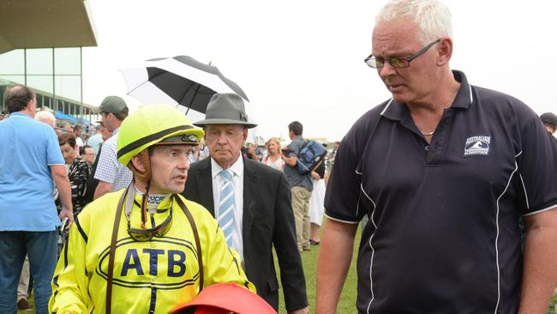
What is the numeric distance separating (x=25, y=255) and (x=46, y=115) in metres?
2.24

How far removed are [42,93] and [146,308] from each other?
2500cm

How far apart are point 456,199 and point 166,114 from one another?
134 cm

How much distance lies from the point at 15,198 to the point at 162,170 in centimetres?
356

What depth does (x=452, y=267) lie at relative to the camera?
2408mm

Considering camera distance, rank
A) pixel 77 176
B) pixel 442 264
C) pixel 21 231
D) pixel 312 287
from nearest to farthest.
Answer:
pixel 442 264
pixel 21 231
pixel 77 176
pixel 312 287

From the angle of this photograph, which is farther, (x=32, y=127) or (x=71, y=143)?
(x=71, y=143)

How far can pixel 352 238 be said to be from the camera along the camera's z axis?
2.94m

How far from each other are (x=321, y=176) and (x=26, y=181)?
7.39 metres

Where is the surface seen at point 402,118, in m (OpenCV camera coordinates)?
(0.53, -0.16, 2.65)

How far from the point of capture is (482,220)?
240cm

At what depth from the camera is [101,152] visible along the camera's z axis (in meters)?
5.67

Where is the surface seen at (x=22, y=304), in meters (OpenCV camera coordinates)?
(-2.96, 1.71, 7.19)

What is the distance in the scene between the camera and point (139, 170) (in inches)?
113

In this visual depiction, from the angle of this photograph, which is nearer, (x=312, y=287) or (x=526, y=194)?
(x=526, y=194)

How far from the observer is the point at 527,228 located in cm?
254

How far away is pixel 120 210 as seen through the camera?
2795mm

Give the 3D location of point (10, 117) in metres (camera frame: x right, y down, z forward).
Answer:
(-2.56, -0.37, 5.95)

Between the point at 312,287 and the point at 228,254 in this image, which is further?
the point at 312,287

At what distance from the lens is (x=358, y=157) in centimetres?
278

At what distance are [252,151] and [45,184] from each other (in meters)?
9.86

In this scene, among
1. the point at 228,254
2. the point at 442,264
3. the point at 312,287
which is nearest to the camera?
the point at 442,264

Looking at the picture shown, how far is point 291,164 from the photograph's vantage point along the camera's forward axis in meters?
11.4
